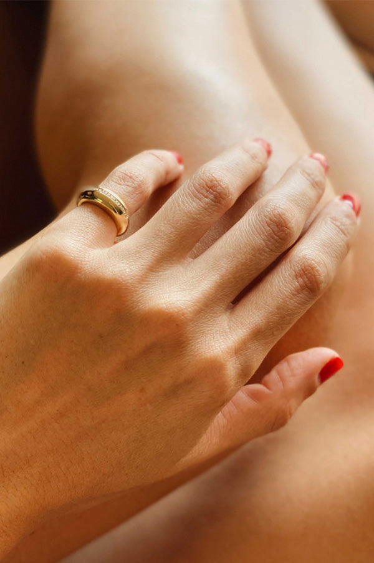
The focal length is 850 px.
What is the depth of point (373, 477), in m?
0.333
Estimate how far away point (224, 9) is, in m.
0.381
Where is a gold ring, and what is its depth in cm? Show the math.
Location: (107, 206)
Edge pixels: (85, 190), (128, 221)
Size in the image = √((128 − 85)² + (221 − 190)²) = 53 px
True size ≈ 1.8 cm
Depth = focal length × true size ÷ size in the image = 850 × 1.8 ÷ 53 = 28.9 cm
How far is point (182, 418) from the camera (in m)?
0.288
